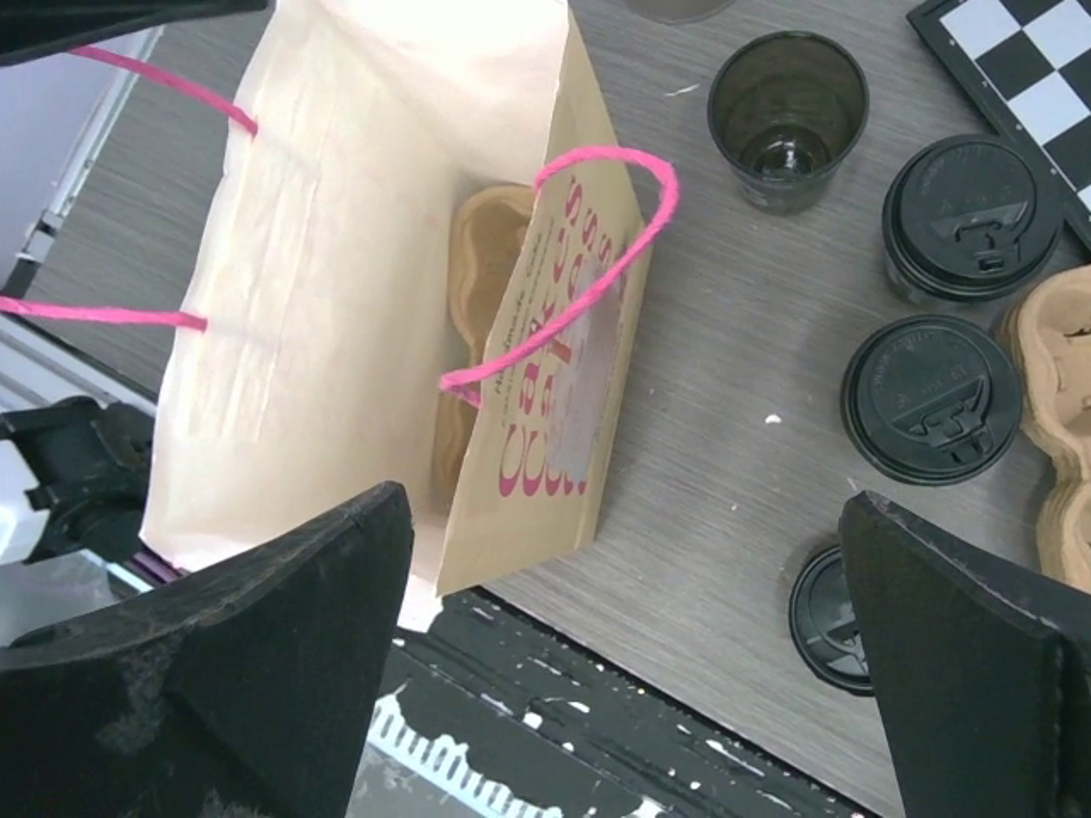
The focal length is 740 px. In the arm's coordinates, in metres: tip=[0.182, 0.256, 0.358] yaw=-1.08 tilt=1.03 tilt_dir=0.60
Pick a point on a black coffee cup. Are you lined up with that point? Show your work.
Black coffee cup: at (970, 203)
Going straight down, the gripper lands at: (731, 522)
Gap right in the image ≈ 0.134 m
Gap up in the image ≈ 0.162 m
Image right, in the arm's axes = (cos(yaw), sin(yaw)) = (cos(-1.08), sin(-1.08)) = (0.471, -0.882)
Image up, in the arm's axes = (-sin(yaw), cos(yaw)) = (0.882, 0.471)
Move = gap right × image right + gap up × image up = 0.134 × (0.471, -0.882) + 0.162 × (0.882, 0.471) = (0.206, -0.042) m
Target = tip + move = (0.182, 0.256) + (0.206, -0.042) = (0.388, 0.214) m
Length of the move = √(0.206² + (-0.042)²) = 0.210 m
Lined up (within 0.02 m)? 0.210 ≥ 0.02, so no
